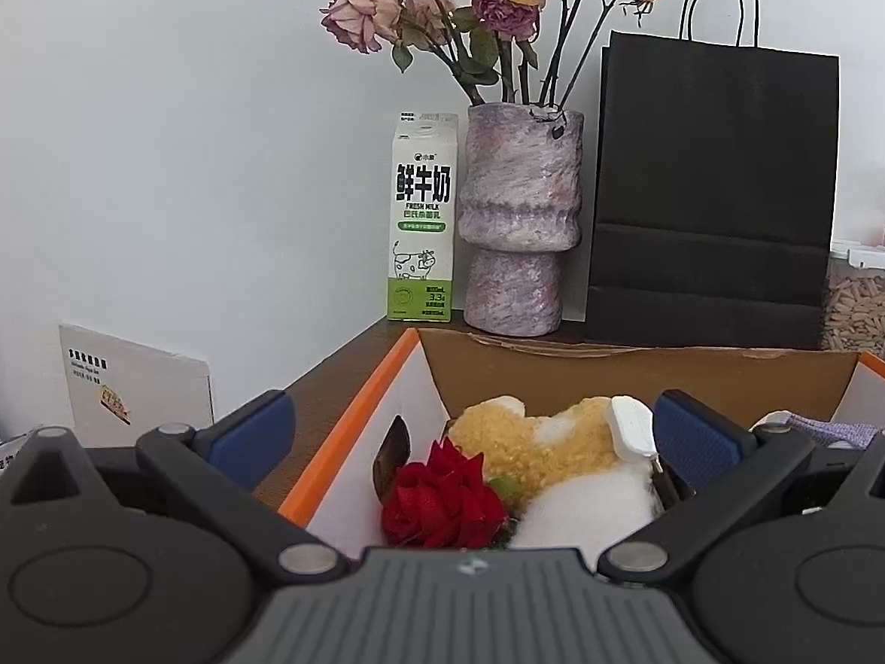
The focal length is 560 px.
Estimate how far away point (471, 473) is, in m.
0.217
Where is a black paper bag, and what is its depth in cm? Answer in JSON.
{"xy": [719, 141], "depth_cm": 52.2}
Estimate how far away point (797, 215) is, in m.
0.503
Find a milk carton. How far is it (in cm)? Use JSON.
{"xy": [418, 246], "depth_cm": 61.4}
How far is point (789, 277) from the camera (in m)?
0.513
